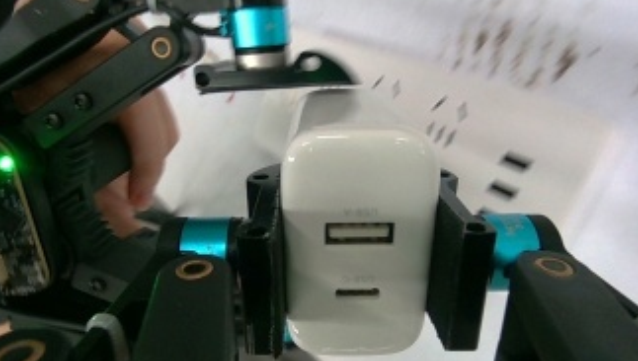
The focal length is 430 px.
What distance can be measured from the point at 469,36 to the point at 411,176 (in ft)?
0.606

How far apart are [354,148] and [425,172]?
0.62 inches

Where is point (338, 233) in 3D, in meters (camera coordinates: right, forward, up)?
(0.004, 0.093, -0.012)

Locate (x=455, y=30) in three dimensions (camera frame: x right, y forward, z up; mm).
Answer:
(77, 249, 85)

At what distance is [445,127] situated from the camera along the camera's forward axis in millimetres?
221

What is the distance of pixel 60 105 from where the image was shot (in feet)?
0.408

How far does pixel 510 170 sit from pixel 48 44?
0.184 m

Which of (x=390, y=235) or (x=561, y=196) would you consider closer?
(x=390, y=235)

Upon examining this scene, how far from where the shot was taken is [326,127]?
0.291ft

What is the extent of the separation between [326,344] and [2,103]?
12.0 cm

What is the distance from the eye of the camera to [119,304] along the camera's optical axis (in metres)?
0.074

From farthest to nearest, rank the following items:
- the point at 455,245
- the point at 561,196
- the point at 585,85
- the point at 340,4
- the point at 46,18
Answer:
the point at 340,4, the point at 585,85, the point at 561,196, the point at 46,18, the point at 455,245

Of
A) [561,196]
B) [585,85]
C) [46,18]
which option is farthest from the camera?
[585,85]

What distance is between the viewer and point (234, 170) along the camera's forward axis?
388mm

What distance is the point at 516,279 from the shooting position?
7.6 cm

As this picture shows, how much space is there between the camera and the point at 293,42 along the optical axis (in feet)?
1.094

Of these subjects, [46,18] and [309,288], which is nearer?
[309,288]

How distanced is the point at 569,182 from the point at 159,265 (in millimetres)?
168

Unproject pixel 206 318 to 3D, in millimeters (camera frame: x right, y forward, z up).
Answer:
(-17, 62, -20)

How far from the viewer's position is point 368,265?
3.75 inches

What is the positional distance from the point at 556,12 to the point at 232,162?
0.269m

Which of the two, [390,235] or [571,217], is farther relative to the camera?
[571,217]

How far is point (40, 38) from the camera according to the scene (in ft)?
0.386
